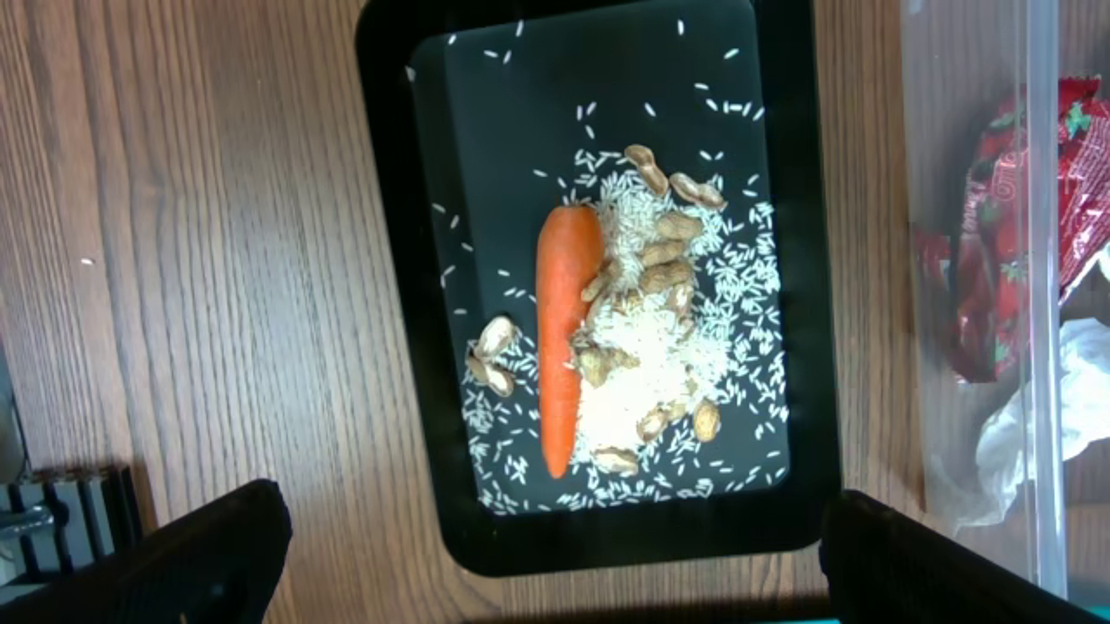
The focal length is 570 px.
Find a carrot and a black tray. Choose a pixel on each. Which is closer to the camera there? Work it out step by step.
Carrot: at (573, 248), depth ~ 25.5 cm
Black tray: at (765, 520), depth ~ 29.5 cm
Compare the depths: 25.5 < 29.5
Closer to the camera: carrot
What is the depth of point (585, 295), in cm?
25.8
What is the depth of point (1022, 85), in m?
0.232
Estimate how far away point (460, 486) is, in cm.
30.1
